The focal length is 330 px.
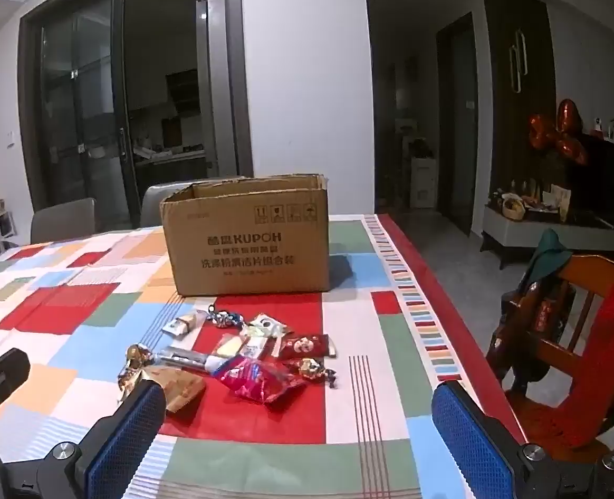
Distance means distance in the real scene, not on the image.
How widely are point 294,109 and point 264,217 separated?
1222 millimetres

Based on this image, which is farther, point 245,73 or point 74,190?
point 74,190

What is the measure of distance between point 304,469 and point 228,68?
1.729 meters

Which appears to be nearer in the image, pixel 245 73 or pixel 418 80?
pixel 245 73

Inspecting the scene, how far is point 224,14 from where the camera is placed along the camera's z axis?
133.3 centimetres

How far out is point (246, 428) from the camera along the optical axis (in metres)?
0.253

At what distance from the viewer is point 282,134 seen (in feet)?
4.988

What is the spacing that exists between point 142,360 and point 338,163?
1.406 metres

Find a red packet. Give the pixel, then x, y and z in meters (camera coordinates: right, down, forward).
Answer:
[306, 345], at (-0.001, 0.103, 0.340)

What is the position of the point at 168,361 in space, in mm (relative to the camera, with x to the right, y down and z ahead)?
(-155, 122, 324)

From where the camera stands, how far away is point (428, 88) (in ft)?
10.916

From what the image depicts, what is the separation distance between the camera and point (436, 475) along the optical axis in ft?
0.637

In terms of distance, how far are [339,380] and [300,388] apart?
40 mm

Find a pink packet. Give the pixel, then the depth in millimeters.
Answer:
(255,379), 279 millimeters

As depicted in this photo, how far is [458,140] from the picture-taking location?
297.7 cm

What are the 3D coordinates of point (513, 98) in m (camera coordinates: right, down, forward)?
(1.608, -1.234, 1.979)

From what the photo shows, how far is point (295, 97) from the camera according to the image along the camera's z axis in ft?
4.762

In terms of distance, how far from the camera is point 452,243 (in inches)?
103.76

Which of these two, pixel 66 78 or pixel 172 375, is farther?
pixel 66 78
